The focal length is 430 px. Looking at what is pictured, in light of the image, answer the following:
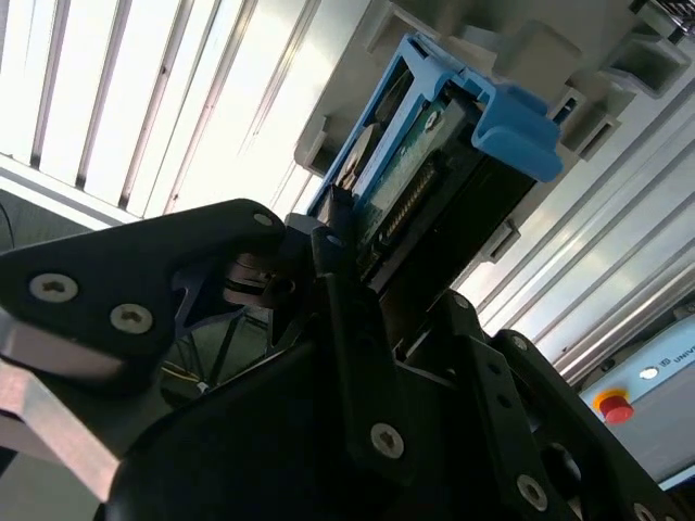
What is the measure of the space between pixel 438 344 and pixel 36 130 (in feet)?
1.330

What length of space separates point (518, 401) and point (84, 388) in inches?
3.16

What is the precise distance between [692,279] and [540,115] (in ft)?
1.460

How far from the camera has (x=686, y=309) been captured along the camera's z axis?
16.47 inches

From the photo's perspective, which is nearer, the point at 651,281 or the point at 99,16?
the point at 99,16

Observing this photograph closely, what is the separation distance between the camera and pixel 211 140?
1.197ft

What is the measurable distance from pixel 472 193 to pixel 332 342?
50 millimetres

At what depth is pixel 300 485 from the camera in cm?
6.1

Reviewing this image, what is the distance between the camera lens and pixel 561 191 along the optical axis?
0.377 m

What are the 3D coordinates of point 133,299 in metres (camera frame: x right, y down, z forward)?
(-0.036, 0.007, 0.072)

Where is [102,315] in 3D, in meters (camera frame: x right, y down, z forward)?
(-0.038, 0.009, 0.067)

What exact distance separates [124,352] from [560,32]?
13.94 inches

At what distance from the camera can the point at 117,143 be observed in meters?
0.369

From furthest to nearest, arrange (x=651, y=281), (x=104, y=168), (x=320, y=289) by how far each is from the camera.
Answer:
(x=651, y=281), (x=104, y=168), (x=320, y=289)

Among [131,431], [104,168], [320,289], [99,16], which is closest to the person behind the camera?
[131,431]

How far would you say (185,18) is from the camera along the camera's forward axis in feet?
1.038

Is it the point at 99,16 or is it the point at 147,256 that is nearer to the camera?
the point at 147,256

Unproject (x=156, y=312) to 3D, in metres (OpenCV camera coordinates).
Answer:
(-0.032, 0.009, 0.072)

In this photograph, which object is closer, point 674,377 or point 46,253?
point 46,253

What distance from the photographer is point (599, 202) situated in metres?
0.382

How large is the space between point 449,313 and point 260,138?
0.289m

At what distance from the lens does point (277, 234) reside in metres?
0.109

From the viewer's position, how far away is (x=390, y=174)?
0.137 meters
